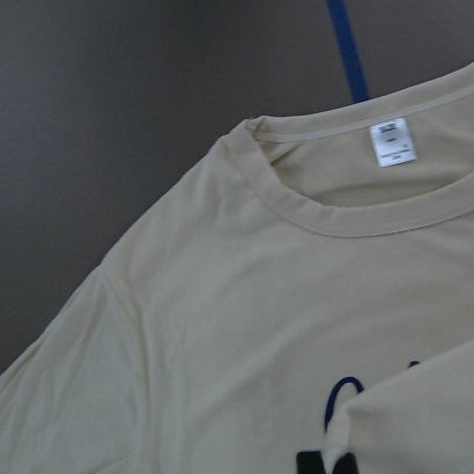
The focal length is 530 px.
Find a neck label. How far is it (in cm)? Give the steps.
Location: (392, 142)
Endpoints: (386, 122), (398, 163)
Size in pixels = sqrt((398 - 386)**2 + (163 - 122)**2) = 43 px
Real size ~ 2.5 cm
Distance from the camera = focal length * real size / size in pixels = 530 * 2.5 / 43 = 30.8 cm
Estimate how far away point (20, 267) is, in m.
0.391
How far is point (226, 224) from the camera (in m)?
0.340
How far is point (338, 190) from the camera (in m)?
0.322
